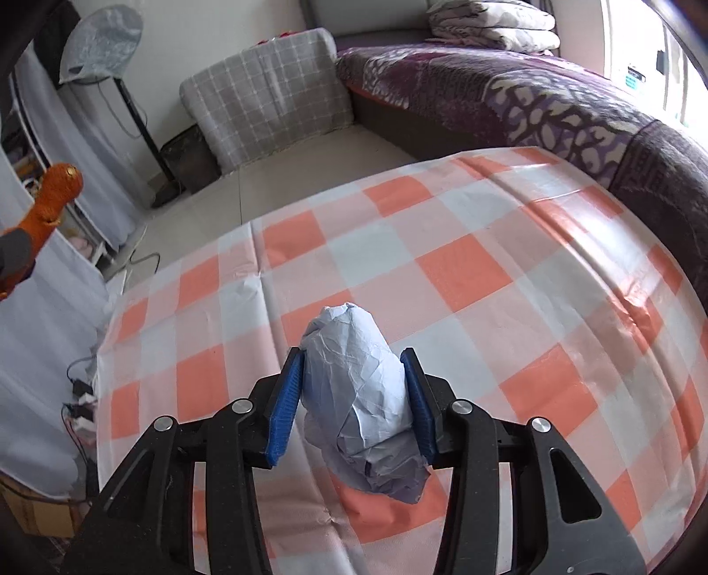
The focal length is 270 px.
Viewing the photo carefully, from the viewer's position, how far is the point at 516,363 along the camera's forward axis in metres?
0.150

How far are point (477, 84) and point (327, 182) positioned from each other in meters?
0.568

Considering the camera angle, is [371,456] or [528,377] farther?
[528,377]

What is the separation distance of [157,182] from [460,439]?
5.891 ft

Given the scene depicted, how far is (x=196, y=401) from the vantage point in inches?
7.02

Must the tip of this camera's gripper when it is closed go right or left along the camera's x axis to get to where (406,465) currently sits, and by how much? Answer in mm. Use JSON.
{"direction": "right", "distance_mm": 18}

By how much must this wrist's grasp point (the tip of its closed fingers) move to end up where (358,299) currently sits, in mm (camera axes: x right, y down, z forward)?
(2, -29, 77)

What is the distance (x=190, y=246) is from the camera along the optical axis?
80.2 centimetres

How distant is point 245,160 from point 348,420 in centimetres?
127.3

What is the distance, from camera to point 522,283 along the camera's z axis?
180 millimetres

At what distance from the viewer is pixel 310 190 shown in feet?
2.725

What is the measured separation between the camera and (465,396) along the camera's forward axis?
147 millimetres

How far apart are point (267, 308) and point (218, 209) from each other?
868mm

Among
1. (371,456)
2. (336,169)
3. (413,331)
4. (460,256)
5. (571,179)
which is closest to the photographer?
(371,456)

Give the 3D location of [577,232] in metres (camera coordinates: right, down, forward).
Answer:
(0.207, -0.052, 0.186)

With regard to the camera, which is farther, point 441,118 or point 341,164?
point 341,164

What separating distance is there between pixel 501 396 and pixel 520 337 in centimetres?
4.4

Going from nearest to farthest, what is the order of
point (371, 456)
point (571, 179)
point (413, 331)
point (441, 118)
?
point (371, 456) < point (413, 331) < point (571, 179) < point (441, 118)

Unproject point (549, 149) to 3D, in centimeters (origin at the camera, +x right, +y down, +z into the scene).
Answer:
(30.8, -22.0, 30.6)

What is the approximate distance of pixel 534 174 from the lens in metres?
0.253

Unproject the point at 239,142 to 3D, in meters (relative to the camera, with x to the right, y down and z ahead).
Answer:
(-0.506, -0.646, 1.004)

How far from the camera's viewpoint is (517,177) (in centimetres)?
24.8

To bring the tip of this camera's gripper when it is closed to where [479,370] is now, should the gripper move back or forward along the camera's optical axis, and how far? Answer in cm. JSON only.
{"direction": "forward", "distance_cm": 2.5}

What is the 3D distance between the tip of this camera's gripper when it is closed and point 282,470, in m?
0.092

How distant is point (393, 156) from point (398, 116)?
152 millimetres

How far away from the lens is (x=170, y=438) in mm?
55

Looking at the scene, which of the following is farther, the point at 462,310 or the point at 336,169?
the point at 336,169
